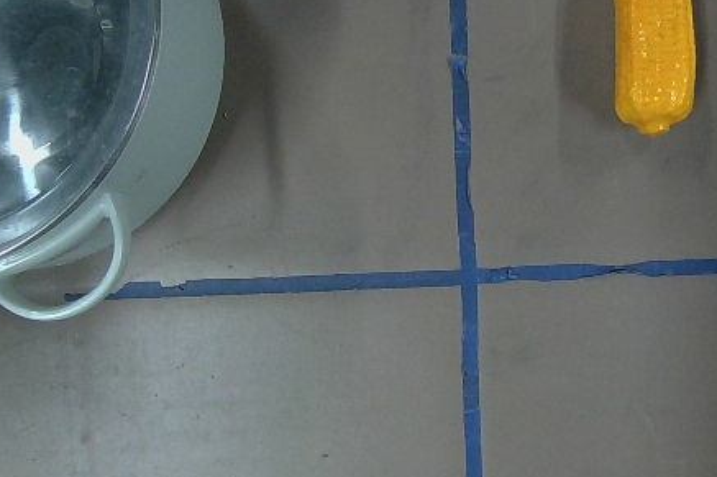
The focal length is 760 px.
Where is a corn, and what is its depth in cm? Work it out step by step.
Pixel: (653, 5)
Endpoints: (614, 12), (695, 10)
Size in pixels = √((695 - 614)² + (12 - 10)²) = 81 px
Real size ≈ 4.3 cm
Distance from the camera = focal length × real size / size in pixels = 760 × 4.3 / 81 = 40.3 cm
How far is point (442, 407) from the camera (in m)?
0.47
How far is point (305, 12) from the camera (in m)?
0.45
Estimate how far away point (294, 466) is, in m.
0.48
